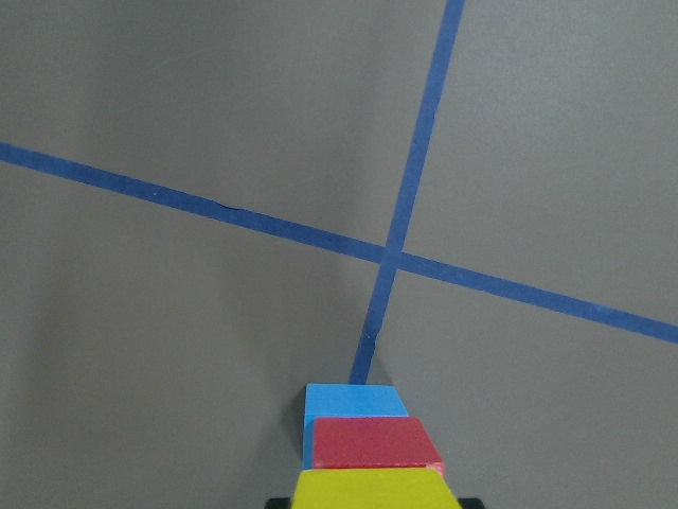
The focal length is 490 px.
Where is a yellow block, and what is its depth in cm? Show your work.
Location: (333, 488)
Endpoints: (297, 488), (448, 488)
Size in the image = 448 - 297 = 151 px
Actual size: about 4.8 cm
Distance = focal length * actual size / size in the image = 490 * 4.8 / 151 = 15.6 cm
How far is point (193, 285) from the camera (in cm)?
27.4
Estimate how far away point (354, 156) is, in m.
0.275
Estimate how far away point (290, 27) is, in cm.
27.2
